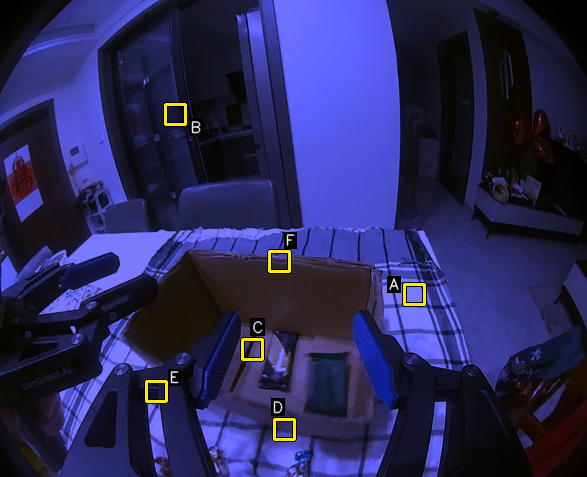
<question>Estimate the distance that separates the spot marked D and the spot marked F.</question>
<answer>20.2 cm</answer>
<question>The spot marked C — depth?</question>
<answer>30.2 cm</answer>
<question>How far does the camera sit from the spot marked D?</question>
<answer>20.8 cm</answer>
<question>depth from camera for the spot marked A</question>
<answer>35.4 cm</answer>
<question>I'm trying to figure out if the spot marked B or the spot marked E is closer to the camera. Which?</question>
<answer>the spot marked E</answer>
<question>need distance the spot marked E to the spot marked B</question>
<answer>172.2 cm</answer>
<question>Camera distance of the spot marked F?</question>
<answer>23.5 cm</answer>
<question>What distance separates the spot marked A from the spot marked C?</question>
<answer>28.3 cm</answer>
